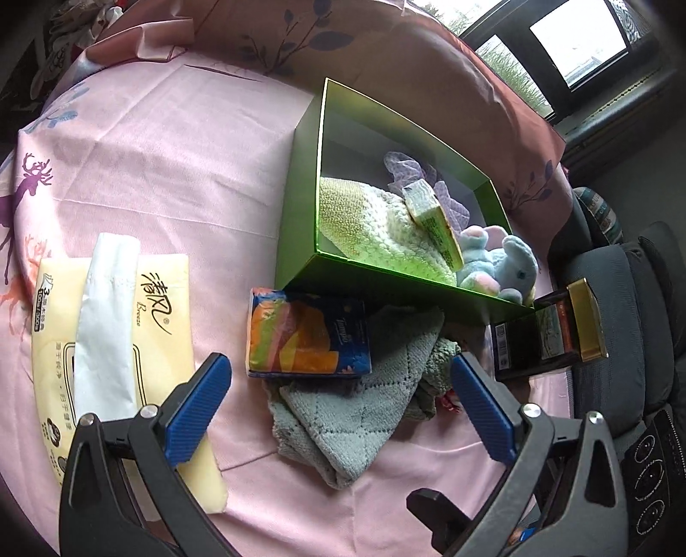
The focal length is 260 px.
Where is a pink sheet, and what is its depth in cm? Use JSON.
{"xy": [172, 153], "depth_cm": 16.4}
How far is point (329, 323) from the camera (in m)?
0.154
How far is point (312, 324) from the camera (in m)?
0.149
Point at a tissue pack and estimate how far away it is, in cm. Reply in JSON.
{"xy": [299, 335], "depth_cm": 14.3}
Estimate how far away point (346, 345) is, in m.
0.151
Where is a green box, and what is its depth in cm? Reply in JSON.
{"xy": [346, 132], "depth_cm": 26.0}
